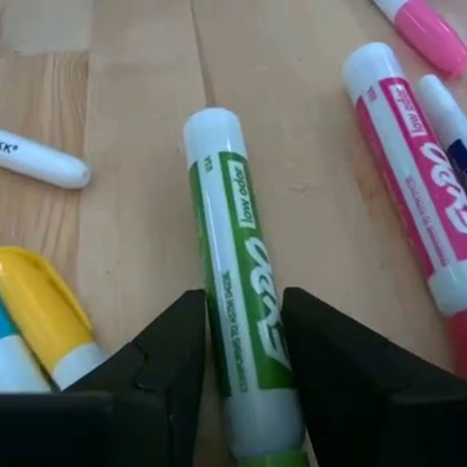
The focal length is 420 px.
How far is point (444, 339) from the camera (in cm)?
8.8
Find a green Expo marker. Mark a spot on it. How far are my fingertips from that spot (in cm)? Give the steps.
Where the fingertips would meet: at (248, 311), depth ≈ 11.0 cm
Green Expo marker: at (260, 396), depth ≈ 7.6 cm
Ahead = object depth - fingertip depth = 7.6 - 11.0 = -3.4 cm
Right of the fingertips ≈ -0.1 cm
Down from the fingertips ≈ 1.0 cm
Distance = √(ahead² + right² + down²) = √((-3.4)² + (-0.1)² + 1.0²) = 3.5 cm
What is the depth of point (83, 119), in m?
0.113
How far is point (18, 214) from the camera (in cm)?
10.1
